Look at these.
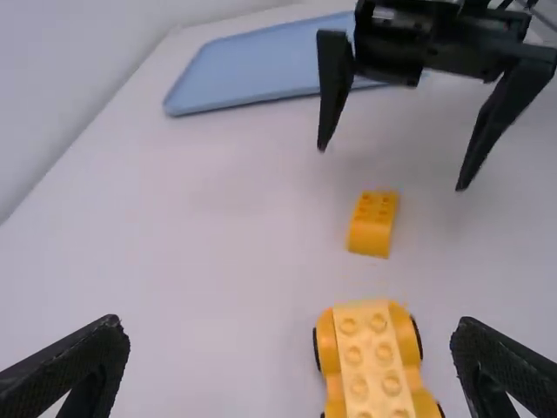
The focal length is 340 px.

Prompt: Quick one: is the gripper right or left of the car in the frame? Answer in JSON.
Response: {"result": "left"}

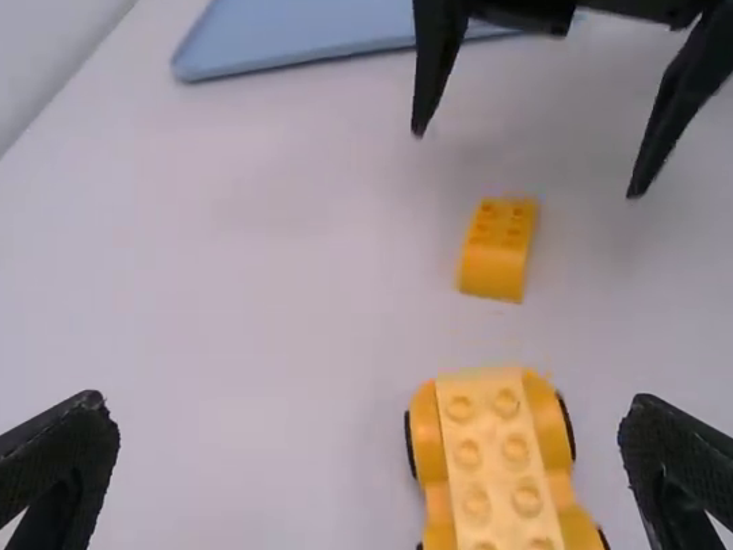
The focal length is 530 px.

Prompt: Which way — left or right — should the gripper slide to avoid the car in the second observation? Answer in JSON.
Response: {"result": "left"}

